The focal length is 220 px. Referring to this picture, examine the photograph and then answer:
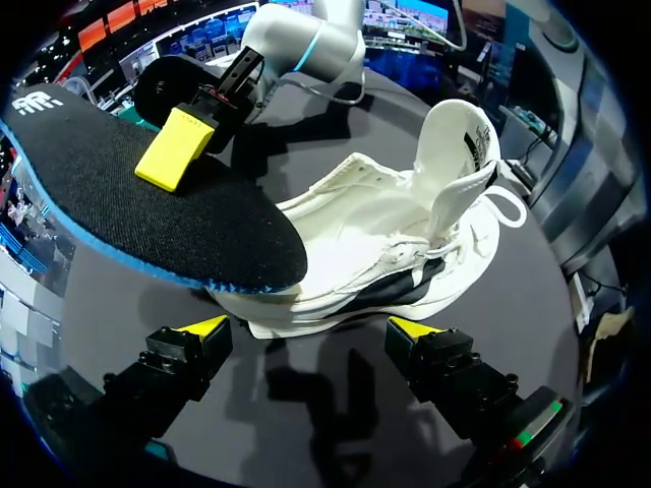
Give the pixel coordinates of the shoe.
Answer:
(407, 234)

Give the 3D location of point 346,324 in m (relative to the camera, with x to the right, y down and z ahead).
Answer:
(0.026, 0.076, 0.191)

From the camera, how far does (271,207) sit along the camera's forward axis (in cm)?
12.1

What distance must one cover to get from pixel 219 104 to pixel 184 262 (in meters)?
0.116

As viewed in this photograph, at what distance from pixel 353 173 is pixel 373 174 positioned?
0.014 meters

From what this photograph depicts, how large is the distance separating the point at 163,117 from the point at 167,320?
214mm

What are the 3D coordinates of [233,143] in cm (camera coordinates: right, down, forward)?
(-16.7, -19.6, 36.8)

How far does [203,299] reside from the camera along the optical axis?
0.209 meters

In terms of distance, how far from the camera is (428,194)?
141mm

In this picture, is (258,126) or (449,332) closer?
(449,332)

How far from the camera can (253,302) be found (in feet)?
0.406

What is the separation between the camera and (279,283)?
3.59 inches

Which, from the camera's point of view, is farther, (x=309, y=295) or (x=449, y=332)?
(x=309, y=295)

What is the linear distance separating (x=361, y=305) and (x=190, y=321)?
184 millimetres

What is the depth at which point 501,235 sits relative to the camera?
0.227 metres

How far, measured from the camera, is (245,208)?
0.336ft

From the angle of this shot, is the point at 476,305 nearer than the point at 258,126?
Yes

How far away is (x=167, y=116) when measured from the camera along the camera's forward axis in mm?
122
